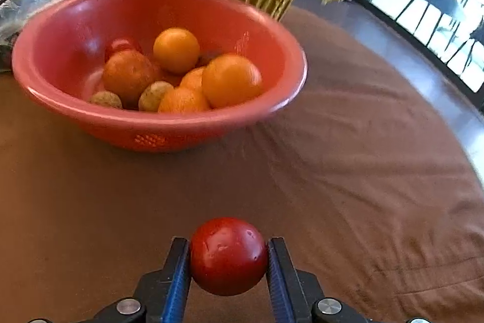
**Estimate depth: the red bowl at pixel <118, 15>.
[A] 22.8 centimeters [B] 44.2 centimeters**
A

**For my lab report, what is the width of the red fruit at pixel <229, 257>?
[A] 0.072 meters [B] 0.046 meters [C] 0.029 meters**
C

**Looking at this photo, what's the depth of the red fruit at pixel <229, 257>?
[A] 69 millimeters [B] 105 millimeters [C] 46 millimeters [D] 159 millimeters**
B

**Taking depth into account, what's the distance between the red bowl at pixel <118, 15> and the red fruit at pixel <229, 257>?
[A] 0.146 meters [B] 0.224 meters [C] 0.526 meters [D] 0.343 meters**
B

